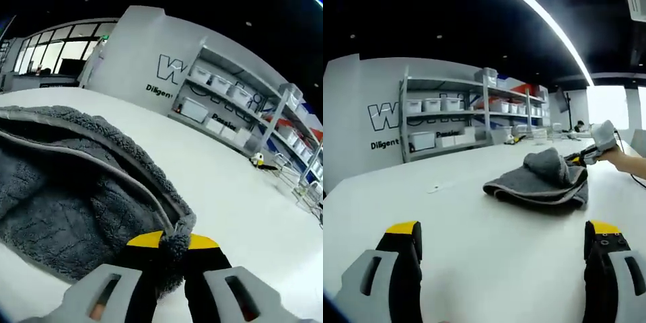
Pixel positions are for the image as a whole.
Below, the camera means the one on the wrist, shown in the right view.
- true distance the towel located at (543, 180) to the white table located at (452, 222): 18.5 centimeters
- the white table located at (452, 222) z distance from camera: 21.4 centimeters
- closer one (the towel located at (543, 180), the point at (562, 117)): the towel located at (543, 180)
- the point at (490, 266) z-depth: 12.2 centimeters
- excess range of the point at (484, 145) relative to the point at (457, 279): 279.1 centimeters
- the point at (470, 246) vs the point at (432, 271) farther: the point at (470, 246)
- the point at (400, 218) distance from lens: 22.1 centimeters
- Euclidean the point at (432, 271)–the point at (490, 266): 6.6 centimeters
